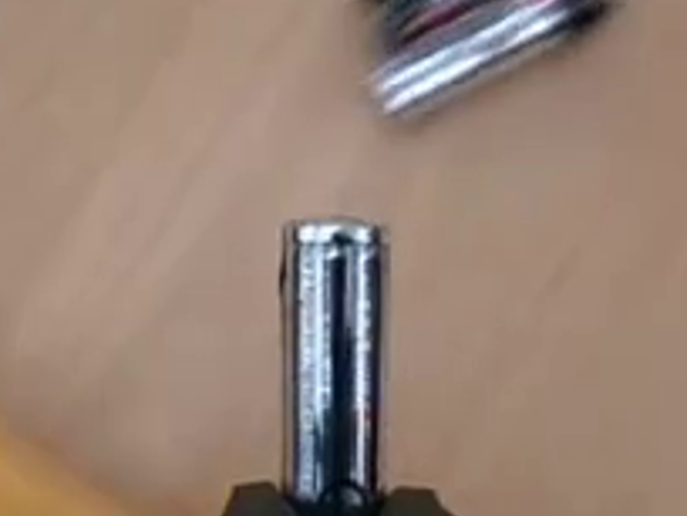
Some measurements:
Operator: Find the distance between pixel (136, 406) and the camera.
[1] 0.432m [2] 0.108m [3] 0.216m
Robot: [3] 0.216m
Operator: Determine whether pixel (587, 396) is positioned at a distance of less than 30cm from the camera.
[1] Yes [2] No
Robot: [1] Yes
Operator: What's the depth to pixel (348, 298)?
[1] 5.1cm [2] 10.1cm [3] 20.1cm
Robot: [2] 10.1cm
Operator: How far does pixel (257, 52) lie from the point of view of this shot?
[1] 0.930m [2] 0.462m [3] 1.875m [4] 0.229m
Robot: [4] 0.229m
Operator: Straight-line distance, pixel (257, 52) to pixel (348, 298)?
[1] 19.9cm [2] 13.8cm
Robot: [2] 13.8cm
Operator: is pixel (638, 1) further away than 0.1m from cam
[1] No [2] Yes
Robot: [2] Yes
